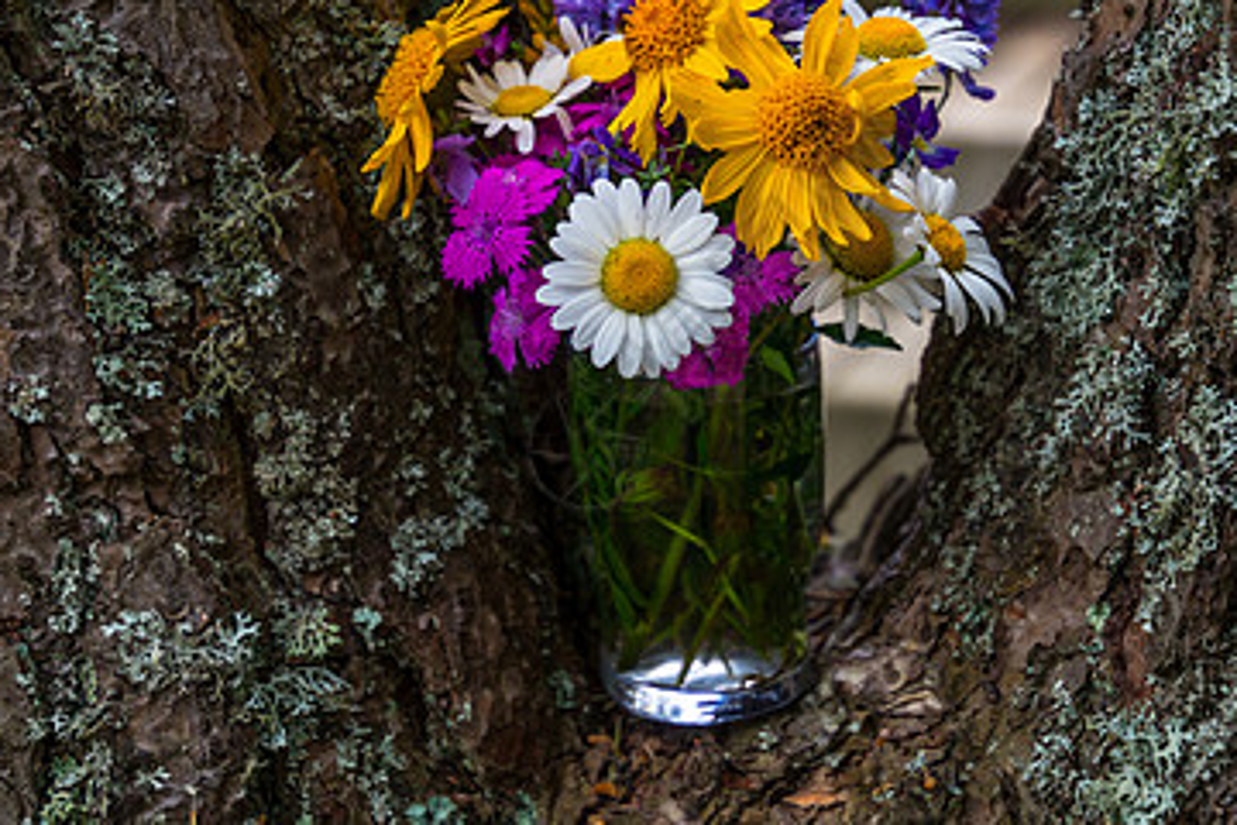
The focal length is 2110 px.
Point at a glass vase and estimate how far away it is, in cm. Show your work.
Position in the image: (702, 527)
Opposite edges: (692, 723), (764, 314)
Size in pixels = sqrt((764 - 692)^2 + (723 - 314)^2) = 415 px
Actual size: about 11.4 cm
Depth = focal length * actual size / size in pixels = 2110 * 11.4 / 415 = 58.0 cm
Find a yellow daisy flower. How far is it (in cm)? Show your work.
Position in the image: (798, 132)
Opposite edges: (764, 256), (826, 1)
Size in pixels = sqrt((826 - 764)^2 + (256 - 1)^2) = 262 px
Actual size: about 6.2 cm
Depth = focal length * actual size / size in pixels = 2110 * 6.2 / 262 = 49.9 cm
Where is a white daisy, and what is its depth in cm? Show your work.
Position in the image: (908, 39)
Opposite edges: (792, 32), (987, 53)
Size in pixels = sqrt((987 - 792)^2 + (53 - 32)^2) = 196 px
Actual size: about 5.0 cm
Depth = focal length * actual size / size in pixels = 2110 * 5.0 / 196 = 53.8 cm
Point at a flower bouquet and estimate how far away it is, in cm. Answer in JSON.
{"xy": [695, 232], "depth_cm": 50.9}
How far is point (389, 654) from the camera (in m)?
0.578
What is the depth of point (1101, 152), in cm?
55.0
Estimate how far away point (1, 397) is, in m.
0.529
